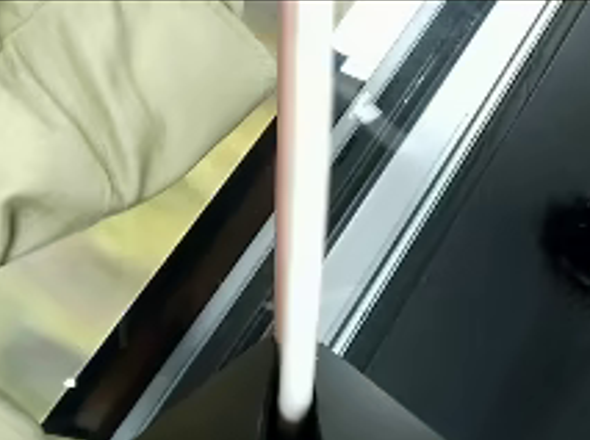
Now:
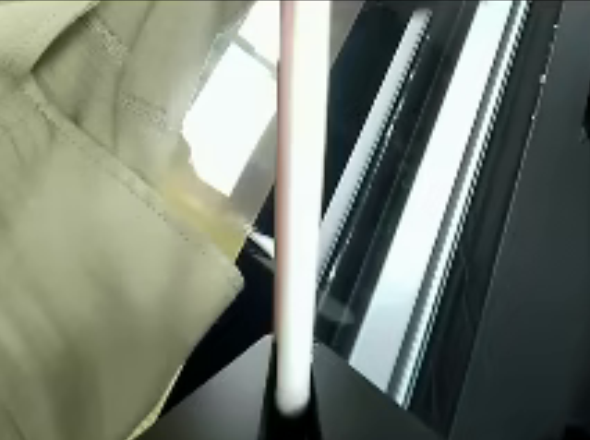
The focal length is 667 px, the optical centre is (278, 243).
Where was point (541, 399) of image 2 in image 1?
[574, 162]
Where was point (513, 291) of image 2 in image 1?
[567, 75]
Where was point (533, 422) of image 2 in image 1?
[562, 177]
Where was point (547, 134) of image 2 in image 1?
out of view
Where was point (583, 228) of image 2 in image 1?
out of view
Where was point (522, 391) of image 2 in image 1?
[557, 152]
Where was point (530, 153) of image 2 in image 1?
out of view
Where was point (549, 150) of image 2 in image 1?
out of view
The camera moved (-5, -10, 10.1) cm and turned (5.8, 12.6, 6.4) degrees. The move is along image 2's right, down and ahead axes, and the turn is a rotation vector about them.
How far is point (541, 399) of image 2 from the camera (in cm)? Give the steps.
Match in image 1: (574, 162)
Lens distortion: small
Corrected for the turn = (574, 162) rotated by (-5.8, -12.6, -6.4) degrees = (404, 211)
Disparity in y = 211 - 399 = -188 px
Pixels from centre = 211 - 243 = -32 px
Depth = (focal length * move down - pixels from centre * move ahead) / disparity = (667 * (-10) - (-32) * 10.1) / (-188) = (-6670 - (-323.2)) / (-188) = -6346.8 / (-188) = 33.8 cm
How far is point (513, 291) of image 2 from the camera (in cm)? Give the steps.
Match in image 1: (567, 75)
Lens distortion: small
Corrected for the turn = (567, 75) rotated by (-5.8, -12.6, -6.4) degrees = (387, 133)
Disparity in y = 133 - 291 = -158 px
Pixels from centre = 133 - 243 = -110 px
Depth = (focal length * move down - pixels from centre * move ahead) / disparity = (667 * (-10) - (-110) * 10.1) / (-158) = (-6670 - (-1111)) / (-158) = -5559 / (-158) = 35.2 cm
